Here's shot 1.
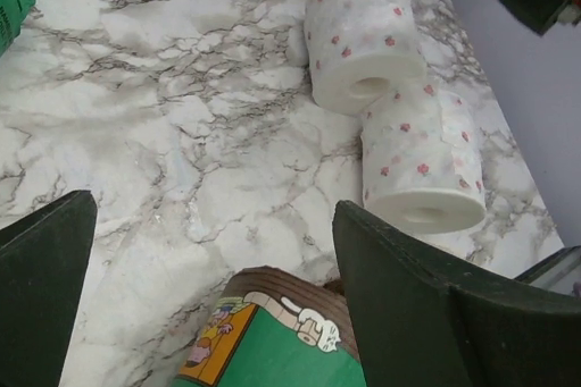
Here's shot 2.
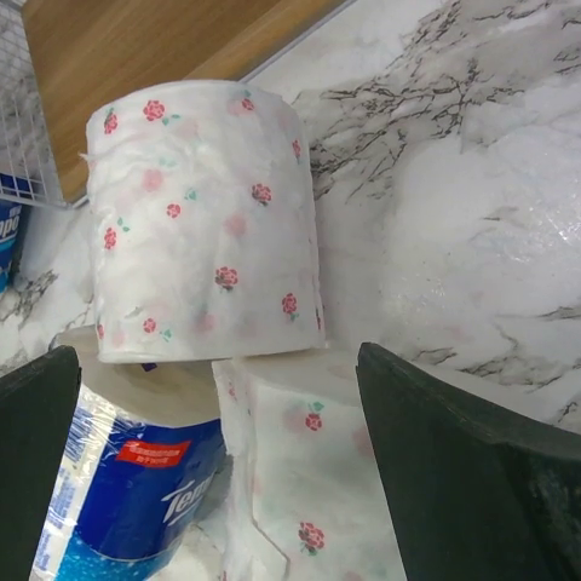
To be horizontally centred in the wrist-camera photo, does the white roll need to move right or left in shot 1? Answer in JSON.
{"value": "left"}
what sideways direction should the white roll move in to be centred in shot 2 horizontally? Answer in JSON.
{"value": "right"}
